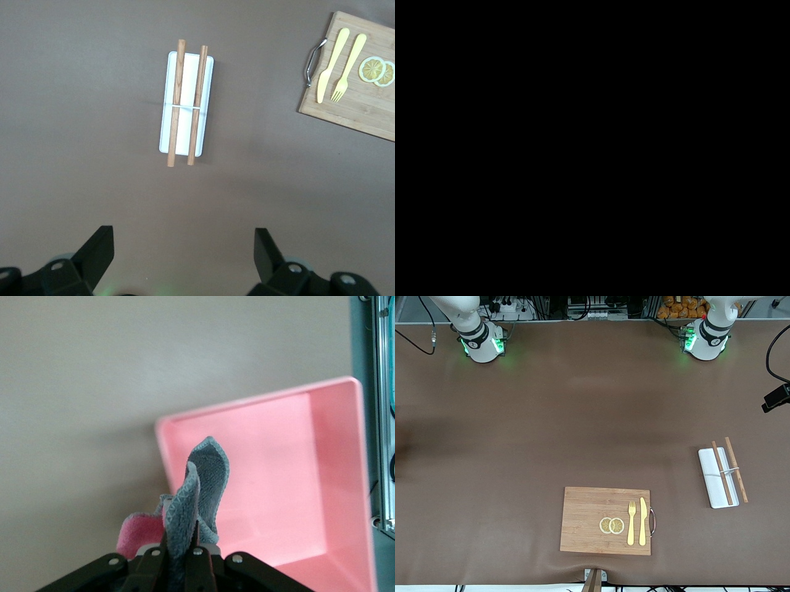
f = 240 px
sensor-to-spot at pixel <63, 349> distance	33.7 cm
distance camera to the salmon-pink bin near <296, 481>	40.2 cm
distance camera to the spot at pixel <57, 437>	36.0 cm
